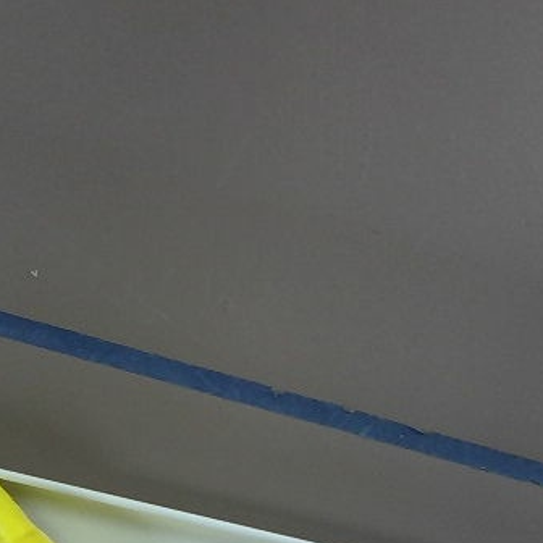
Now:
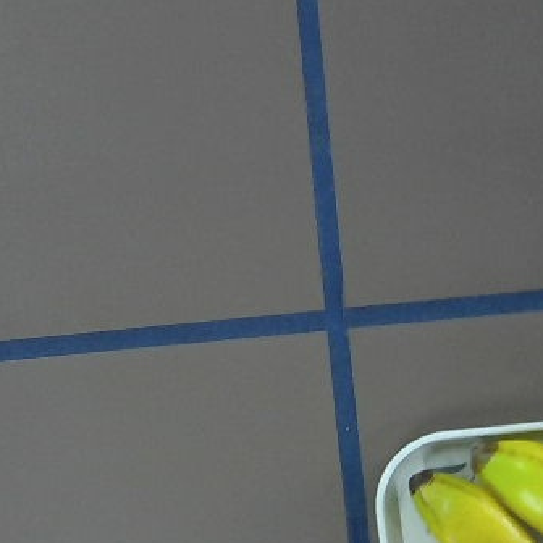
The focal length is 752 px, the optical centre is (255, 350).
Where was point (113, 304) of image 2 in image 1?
out of view
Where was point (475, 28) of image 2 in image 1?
out of view
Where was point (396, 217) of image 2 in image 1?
out of view
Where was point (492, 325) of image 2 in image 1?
out of view
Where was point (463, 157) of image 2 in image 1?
out of view
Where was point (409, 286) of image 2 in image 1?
out of view
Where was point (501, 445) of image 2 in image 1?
out of view
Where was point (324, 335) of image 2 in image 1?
out of view
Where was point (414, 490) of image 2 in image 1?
out of view
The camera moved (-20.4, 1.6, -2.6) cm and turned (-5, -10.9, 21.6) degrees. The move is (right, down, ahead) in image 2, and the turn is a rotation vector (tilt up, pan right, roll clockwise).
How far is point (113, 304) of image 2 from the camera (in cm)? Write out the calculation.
Match in image 1: out of view, so can't triangulate
Estimated depth ≈ 36.1 cm
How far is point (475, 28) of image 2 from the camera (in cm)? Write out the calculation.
Match in image 1: out of view, so can't triangulate
Estimated depth ≈ 34.4 cm
